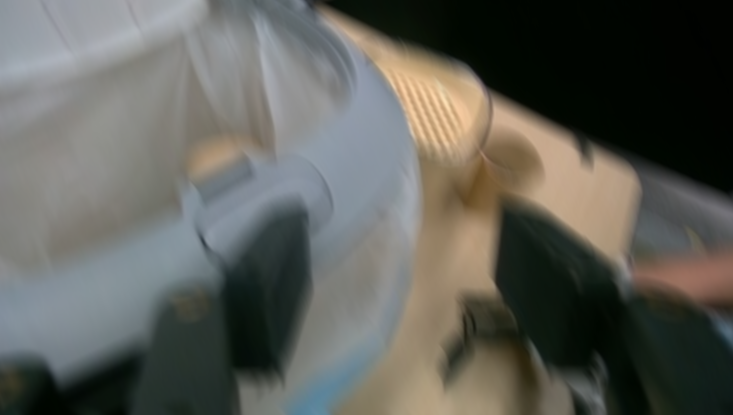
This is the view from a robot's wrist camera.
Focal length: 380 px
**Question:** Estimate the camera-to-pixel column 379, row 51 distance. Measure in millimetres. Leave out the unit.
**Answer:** 392

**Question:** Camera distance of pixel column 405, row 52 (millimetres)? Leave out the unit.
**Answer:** 400

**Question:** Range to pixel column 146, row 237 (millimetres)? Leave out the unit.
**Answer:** 99

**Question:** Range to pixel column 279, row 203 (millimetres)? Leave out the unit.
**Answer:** 116

